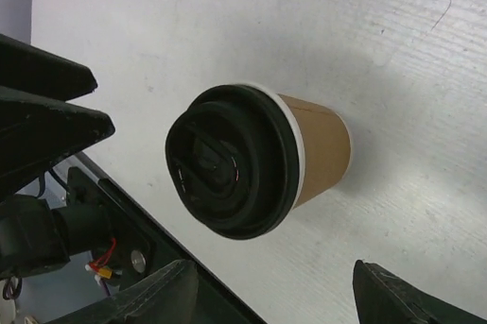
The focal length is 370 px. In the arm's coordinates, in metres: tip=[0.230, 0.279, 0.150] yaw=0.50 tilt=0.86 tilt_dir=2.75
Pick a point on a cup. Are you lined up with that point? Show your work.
Cup: at (252, 151)
Spot straight below the gripper: (391, 194)
Error right in the image ≈ -0.034 m
Error up in the image ≈ 0.037 m
Image right, in the arm's axes = (cos(yaw), sin(yaw)) = (cos(0.50), sin(0.50)) = (0.878, 0.479)
Image up, in the arm's axes = (-sin(yaw), cos(yaw)) = (-0.479, 0.878)
Move = error right × image right + error up × image up = -0.034 × (0.878, 0.479) + 0.037 × (-0.479, 0.878) = (-0.048, 0.016) m
Goal = tip + move = (0.230, 0.279) + (-0.048, 0.016) = (0.182, 0.295) m
Length of the move = √((-0.048)² + 0.016²) = 0.051 m
Lined up (within 0.02 m)? 0.051 ≥ 0.02, so no
